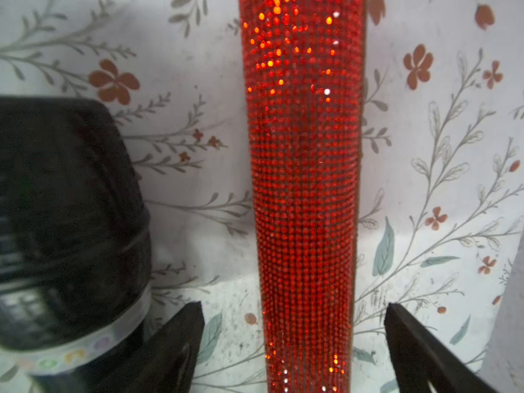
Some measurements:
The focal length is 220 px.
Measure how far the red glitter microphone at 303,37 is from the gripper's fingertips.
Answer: The gap is 100 millimetres.
